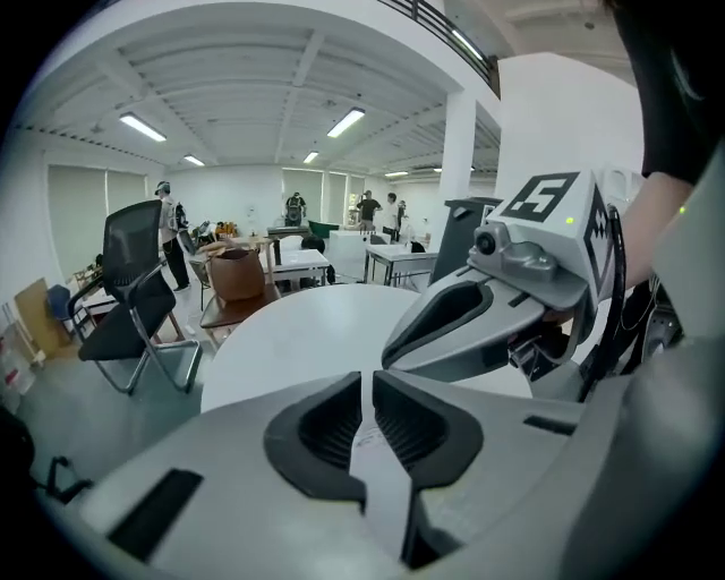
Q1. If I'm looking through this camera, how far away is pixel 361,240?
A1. 4.203 meters

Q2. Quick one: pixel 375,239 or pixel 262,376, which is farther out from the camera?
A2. pixel 375,239

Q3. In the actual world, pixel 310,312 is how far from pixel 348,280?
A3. 2.731 meters

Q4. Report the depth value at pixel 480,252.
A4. 0.123 meters

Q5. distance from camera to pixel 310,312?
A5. 0.353 meters

